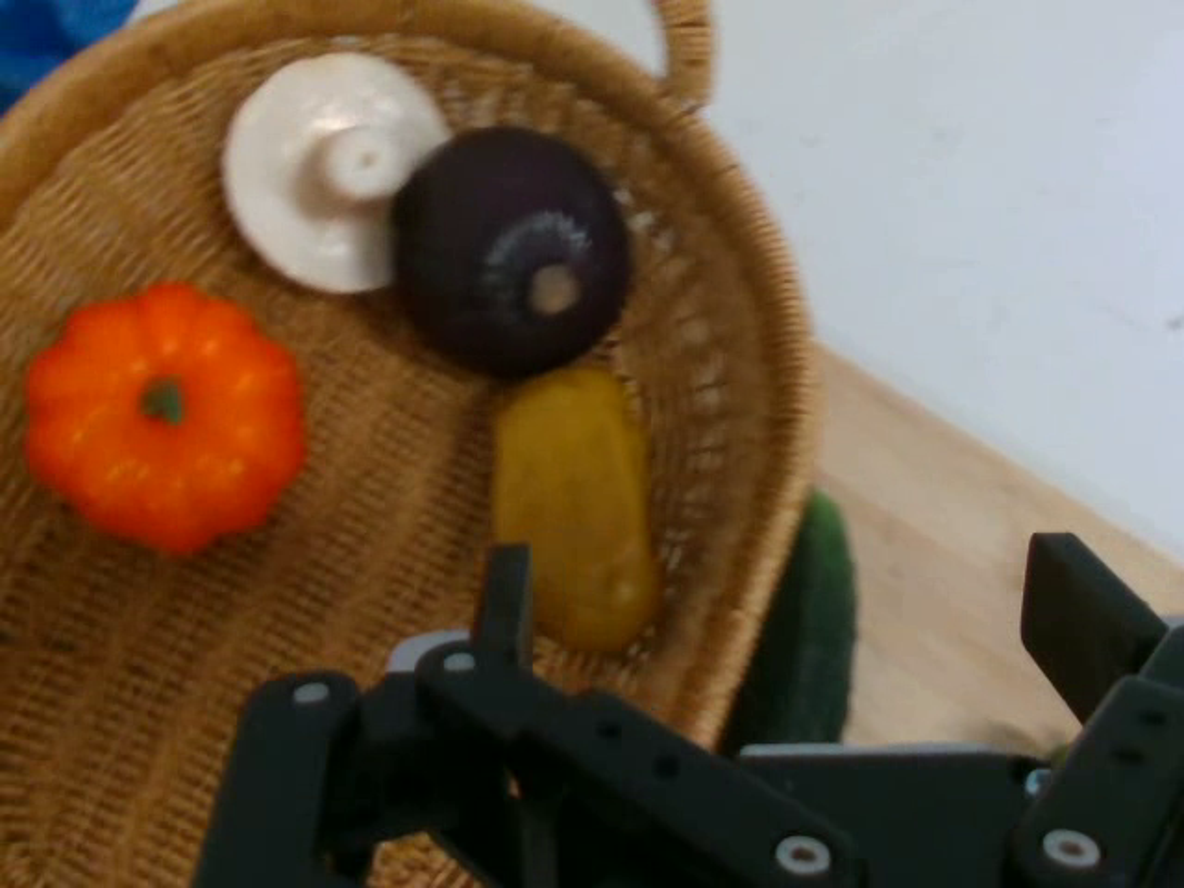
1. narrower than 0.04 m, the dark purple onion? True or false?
False
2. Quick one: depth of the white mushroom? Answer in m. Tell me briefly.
Depth: 0.351 m.
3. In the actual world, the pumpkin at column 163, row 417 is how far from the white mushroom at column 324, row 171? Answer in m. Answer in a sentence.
My estimate is 0.091 m.
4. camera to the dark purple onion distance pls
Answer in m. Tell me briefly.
About 0.339 m from the camera.
